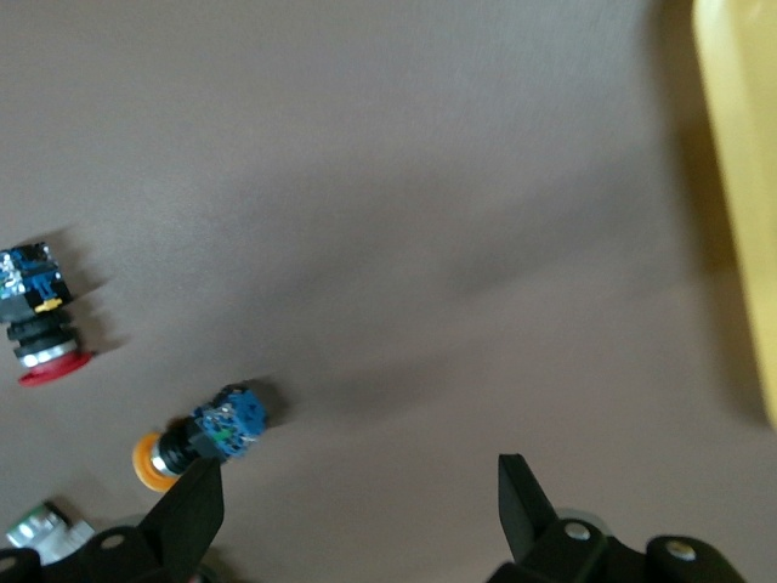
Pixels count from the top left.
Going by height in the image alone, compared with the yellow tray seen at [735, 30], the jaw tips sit lower.
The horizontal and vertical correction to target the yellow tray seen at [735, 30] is 15.1 cm right and 16.2 cm up.
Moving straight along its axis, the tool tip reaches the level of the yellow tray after 4.3 cm.
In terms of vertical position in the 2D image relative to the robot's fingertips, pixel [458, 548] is further down.
